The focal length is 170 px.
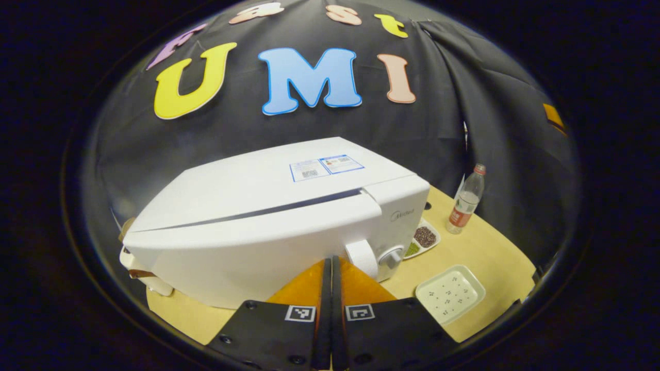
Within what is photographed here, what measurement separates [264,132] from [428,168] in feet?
2.45

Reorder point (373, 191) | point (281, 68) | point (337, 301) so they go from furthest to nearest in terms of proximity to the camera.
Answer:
point (281, 68), point (373, 191), point (337, 301)

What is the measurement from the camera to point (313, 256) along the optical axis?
0.14 meters

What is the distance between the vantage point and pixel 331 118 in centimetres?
51.6

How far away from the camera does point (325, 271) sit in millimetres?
116

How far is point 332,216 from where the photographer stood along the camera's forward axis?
0.422 feet

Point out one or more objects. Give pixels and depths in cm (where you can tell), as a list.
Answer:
- plastic bottle (465, 200): 30.2 cm
- counter (479, 242)
- white speckled tray (449, 293)
- microwave oven (273, 195): 15.4 cm

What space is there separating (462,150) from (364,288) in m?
0.97

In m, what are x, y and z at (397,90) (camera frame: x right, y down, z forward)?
(0.279, -0.461, 0.522)

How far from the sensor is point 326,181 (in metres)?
0.17

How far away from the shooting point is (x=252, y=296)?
0.506 feet

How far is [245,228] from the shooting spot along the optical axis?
117mm

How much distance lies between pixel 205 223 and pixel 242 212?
4.3cm

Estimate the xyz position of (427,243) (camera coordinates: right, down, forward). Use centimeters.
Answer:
(25.0, 16.0, 34.4)

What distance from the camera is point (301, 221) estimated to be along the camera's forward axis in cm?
12.4

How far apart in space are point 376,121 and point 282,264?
61.1cm

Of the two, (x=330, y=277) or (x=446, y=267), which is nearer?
(x=330, y=277)

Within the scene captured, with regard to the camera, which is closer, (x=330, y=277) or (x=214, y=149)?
(x=330, y=277)
